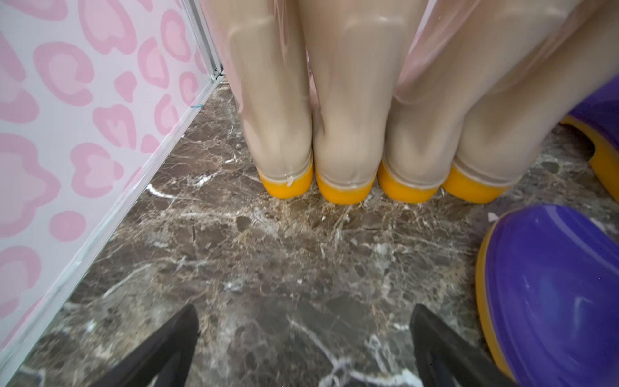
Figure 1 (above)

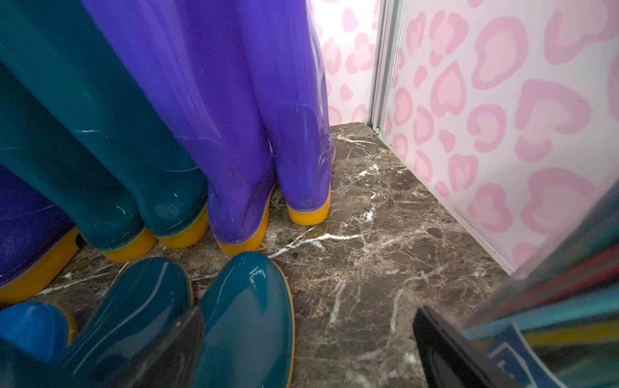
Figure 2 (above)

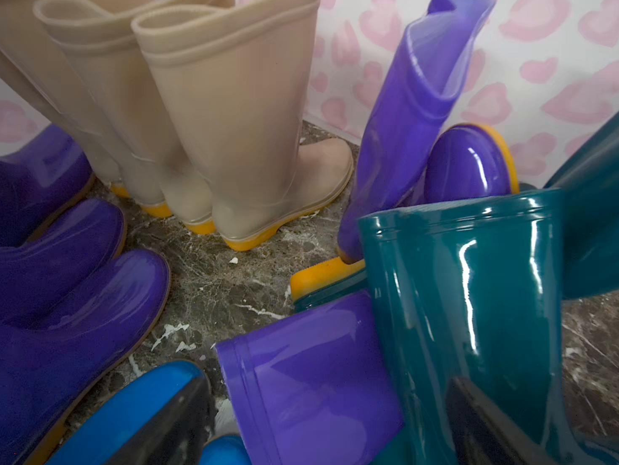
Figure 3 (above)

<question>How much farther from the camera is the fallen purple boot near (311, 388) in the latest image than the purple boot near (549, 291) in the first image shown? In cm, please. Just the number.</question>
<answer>6.9</answer>
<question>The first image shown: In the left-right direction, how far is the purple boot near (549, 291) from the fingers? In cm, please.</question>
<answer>14.4 right</answer>
